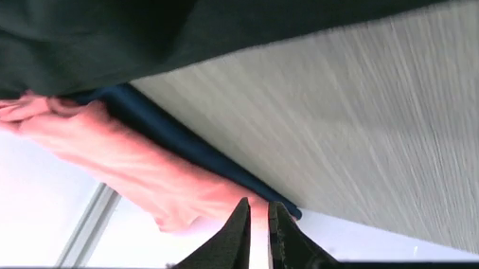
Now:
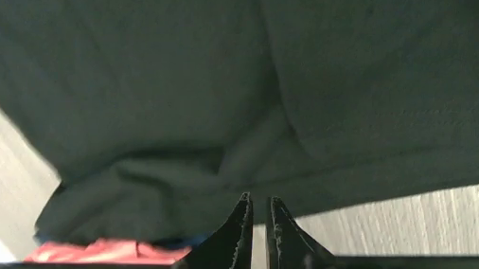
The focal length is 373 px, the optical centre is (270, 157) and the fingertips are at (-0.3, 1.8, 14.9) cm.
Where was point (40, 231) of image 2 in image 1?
out of view
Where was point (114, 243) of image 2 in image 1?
[33, 97]
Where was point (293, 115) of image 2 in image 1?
out of view
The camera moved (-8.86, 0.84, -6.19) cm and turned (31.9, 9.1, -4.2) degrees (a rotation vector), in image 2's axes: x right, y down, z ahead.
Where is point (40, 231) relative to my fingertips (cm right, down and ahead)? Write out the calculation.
Same point in image 1: out of view, so can't triangulate
Estimated depth ~ 28.4 cm
Right of the camera ~ -17.8 cm
Down from the camera ~ 5.7 cm
From the fingertips = (right, down, depth) - fingertips = (-17.8, 5.7, 28.4) - (-0.3, 1.8, 14.9) = (-17.5, 3.9, 13.5) cm
Between the fingers? no
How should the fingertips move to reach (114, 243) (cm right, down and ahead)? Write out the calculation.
Same point in image 1: (33, 97)
Lens distortion: small
With the camera's turn undone = (33, 97) rotated by (-31.9, -9.1, 4.2) degrees = (-82, 296)
Disparity in x = -82 - 114 = -196 px
Pixels from centre = -82 - 270 = -352 px
Depth = (focal length * move right - pixels from centre * move ahead) / disparity = (373 * (-8.86) - (-352) * (-6.19)) / (-196) = (-3304.78 - 2178.88) / (-196) = -5483.66 / (-196) = 28.0 cm
Right of the camera ~ -11.9 cm
Down from the camera ~ 6.5 cm
From the fingertips = (right, down, depth) - fingertips = (-11.9, 6.5, 28.0) - (-0.3, 1.8, 14.9) = (-11.6, 4.7, 13.1) cm
Between the fingers? no
